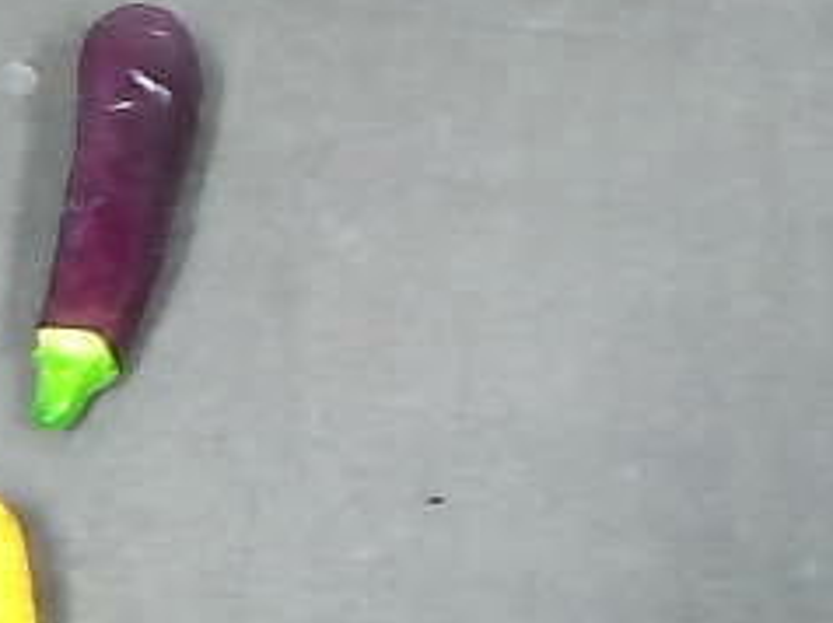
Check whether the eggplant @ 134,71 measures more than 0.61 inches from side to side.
Yes

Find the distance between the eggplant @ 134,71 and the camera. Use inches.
21

